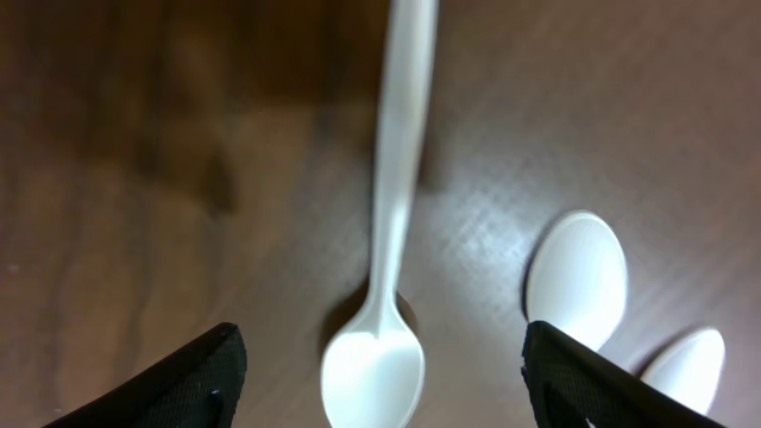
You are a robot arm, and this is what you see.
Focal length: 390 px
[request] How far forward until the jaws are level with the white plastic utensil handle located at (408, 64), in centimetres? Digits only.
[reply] 4
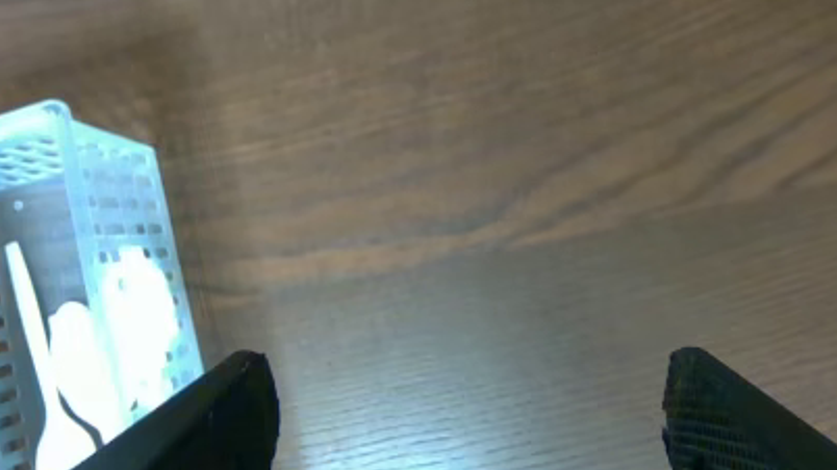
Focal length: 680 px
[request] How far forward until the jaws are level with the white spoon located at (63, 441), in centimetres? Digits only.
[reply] 20
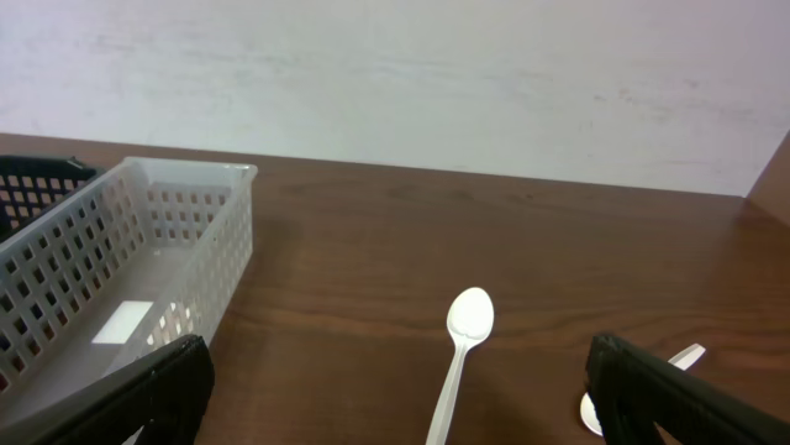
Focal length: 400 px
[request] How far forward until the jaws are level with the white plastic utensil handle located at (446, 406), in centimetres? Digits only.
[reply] 13
